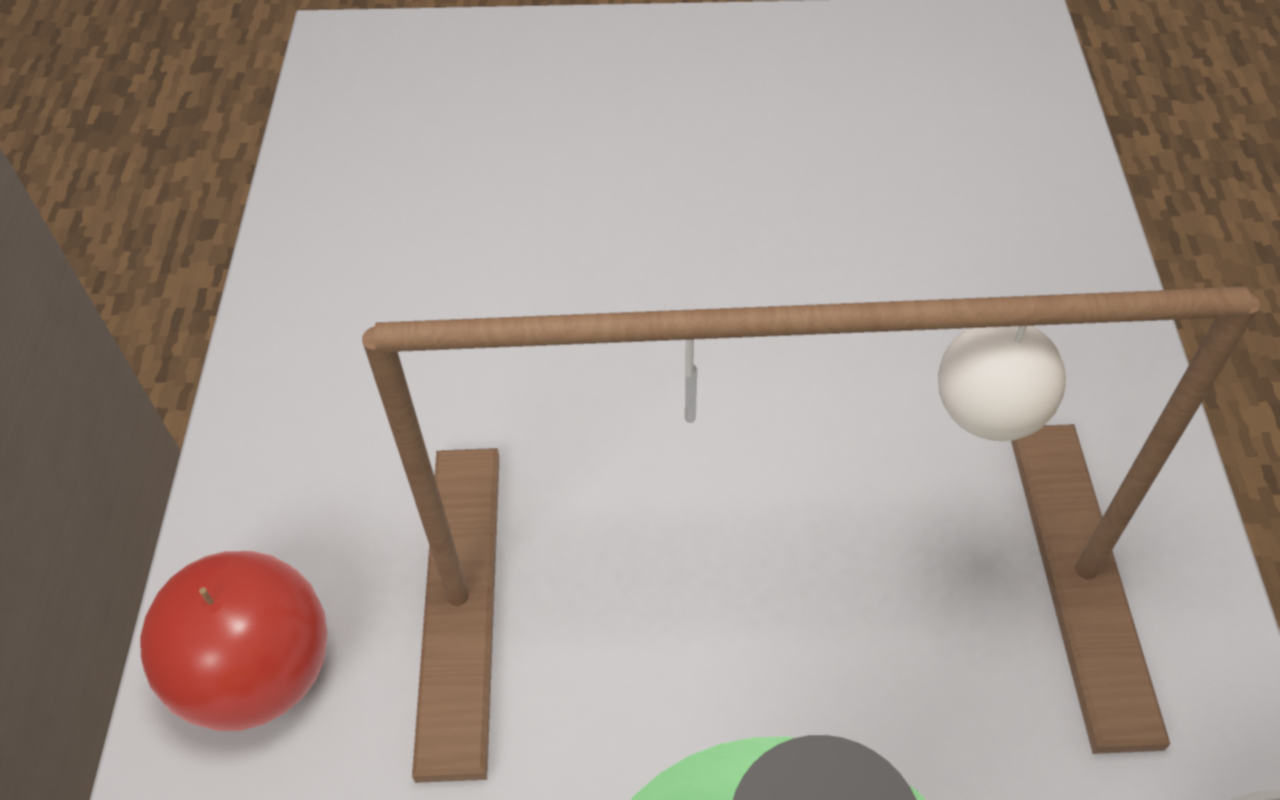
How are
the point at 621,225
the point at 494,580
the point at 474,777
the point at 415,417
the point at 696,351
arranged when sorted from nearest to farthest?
the point at 415,417
the point at 474,777
the point at 494,580
the point at 696,351
the point at 621,225

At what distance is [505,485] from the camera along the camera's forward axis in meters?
0.588

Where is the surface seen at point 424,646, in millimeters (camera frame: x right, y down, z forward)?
(-94, 107, 527)

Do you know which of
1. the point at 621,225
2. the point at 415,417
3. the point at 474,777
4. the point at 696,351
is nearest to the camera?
the point at 415,417

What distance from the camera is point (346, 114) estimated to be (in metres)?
0.749

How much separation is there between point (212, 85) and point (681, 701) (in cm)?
152.4

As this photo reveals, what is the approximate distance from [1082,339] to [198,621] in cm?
45.1

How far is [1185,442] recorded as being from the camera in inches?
23.43

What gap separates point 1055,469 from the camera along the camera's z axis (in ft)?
1.881

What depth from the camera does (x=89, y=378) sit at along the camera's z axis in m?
1.064

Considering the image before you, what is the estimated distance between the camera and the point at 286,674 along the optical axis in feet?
1.587

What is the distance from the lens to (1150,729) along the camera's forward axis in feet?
1.635

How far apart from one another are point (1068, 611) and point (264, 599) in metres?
0.341

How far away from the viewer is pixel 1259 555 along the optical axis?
128.6 centimetres

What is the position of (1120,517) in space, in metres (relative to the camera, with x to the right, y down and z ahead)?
(0.197, 0.048, 0.496)

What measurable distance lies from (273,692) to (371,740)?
0.175ft

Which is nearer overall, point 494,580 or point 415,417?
point 415,417

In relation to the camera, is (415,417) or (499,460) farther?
(499,460)

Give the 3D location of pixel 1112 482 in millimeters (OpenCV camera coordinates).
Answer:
(227, 40, 582)

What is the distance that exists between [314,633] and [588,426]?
0.575ft

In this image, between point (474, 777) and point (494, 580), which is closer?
point (474, 777)

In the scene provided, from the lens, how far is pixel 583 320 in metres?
0.388

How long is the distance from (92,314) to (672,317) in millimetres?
845
